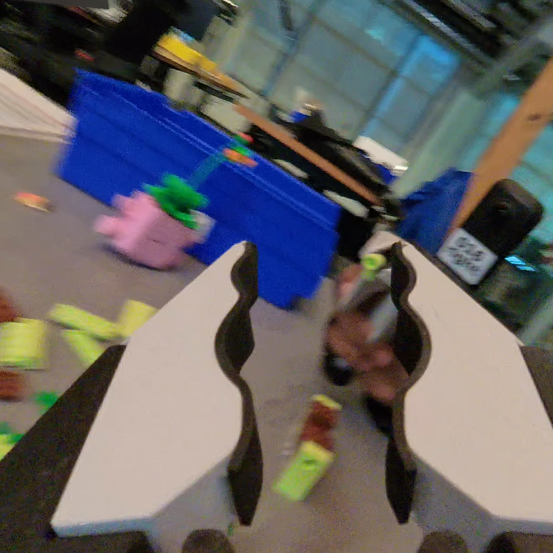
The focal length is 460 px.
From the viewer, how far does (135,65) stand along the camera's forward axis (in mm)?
2425

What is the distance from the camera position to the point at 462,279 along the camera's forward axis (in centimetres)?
35.7

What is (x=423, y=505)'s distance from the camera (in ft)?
0.23

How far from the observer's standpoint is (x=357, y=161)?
1.68m

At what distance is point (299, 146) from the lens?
66.72 inches

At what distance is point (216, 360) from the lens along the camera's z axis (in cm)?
9.1

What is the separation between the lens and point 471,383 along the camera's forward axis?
0.264ft

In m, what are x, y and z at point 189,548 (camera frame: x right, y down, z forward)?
(-0.011, 0.035, 0.059)

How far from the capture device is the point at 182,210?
408mm

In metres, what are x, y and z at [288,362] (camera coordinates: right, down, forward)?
(0.013, 0.076, 0.400)

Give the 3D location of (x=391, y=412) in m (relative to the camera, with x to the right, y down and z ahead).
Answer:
(0.103, 0.120, 0.387)

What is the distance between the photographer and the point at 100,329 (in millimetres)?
296
